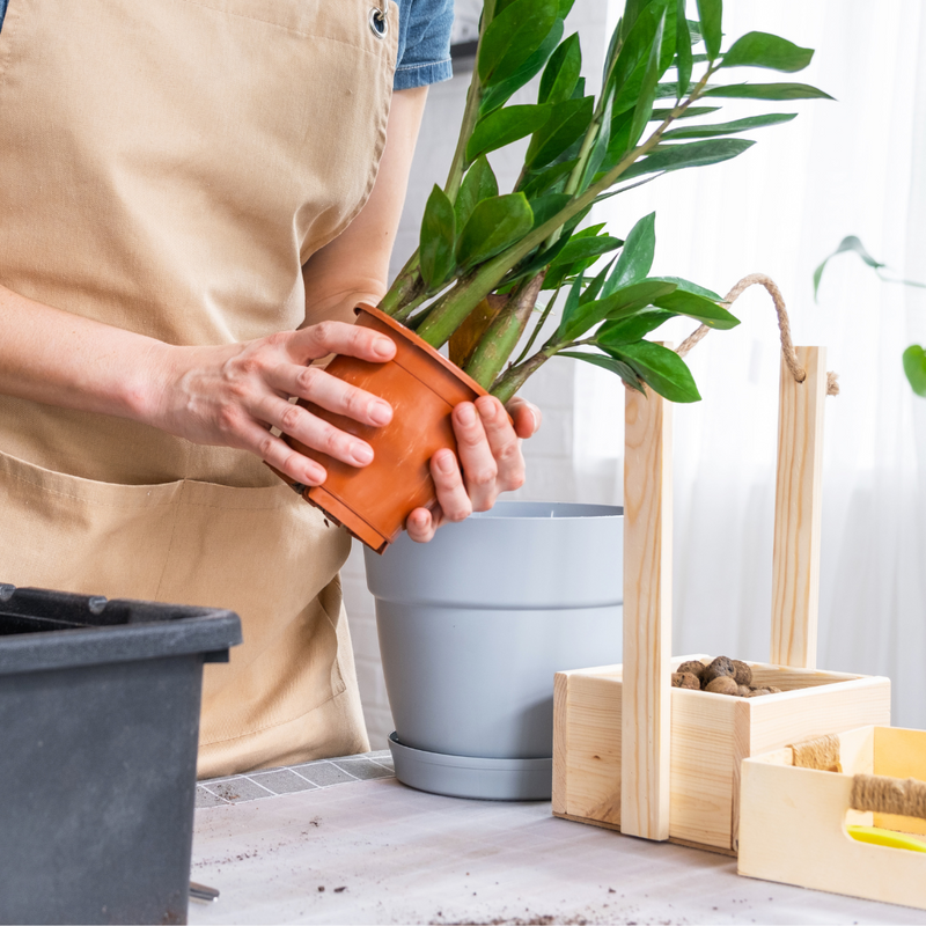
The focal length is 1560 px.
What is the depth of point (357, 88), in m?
1.311
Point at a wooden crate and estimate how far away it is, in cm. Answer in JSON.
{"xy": [685, 730], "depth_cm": 110.8}
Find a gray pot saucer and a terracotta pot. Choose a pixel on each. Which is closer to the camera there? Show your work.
Gray pot saucer: at (472, 774), depth ≈ 119.9 cm
Terracotta pot: at (394, 441), depth ≈ 103.6 cm
Compare the depths: 103.6 < 119.9
Closer to the camera: terracotta pot
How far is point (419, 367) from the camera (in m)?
1.025
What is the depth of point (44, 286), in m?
1.215
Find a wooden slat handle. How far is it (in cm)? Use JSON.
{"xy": [645, 616], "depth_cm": 111.6}
